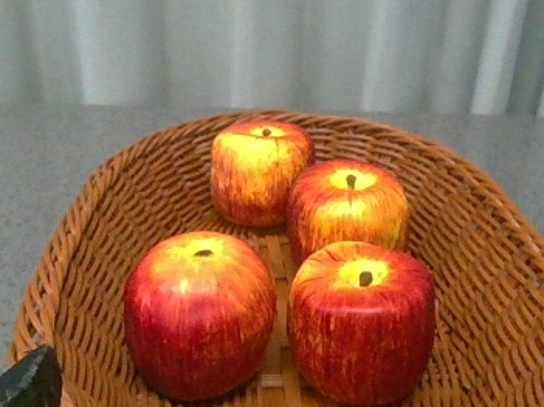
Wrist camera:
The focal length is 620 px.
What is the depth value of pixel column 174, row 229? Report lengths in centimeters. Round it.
41
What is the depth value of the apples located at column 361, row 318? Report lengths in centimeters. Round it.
25
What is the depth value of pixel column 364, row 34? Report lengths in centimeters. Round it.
66
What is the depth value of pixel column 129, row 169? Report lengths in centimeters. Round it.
39
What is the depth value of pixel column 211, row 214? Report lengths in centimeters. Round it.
43
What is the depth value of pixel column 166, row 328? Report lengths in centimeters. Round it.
25
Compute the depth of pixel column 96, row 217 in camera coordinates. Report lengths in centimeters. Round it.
33
